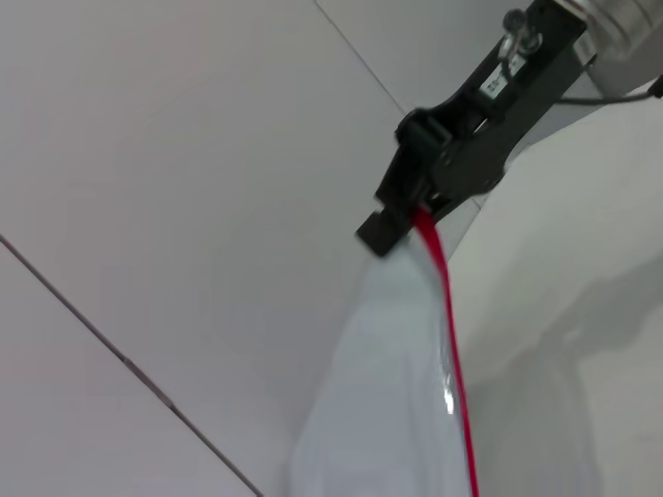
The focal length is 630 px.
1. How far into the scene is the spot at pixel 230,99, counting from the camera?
502 millimeters
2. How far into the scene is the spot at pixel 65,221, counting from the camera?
400 millimeters
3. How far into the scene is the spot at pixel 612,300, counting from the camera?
399 millimeters
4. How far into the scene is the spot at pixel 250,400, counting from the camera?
441 millimeters
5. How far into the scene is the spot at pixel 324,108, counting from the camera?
561 millimeters
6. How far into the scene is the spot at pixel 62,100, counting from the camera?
419 millimeters
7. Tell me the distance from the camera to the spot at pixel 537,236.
519 millimeters
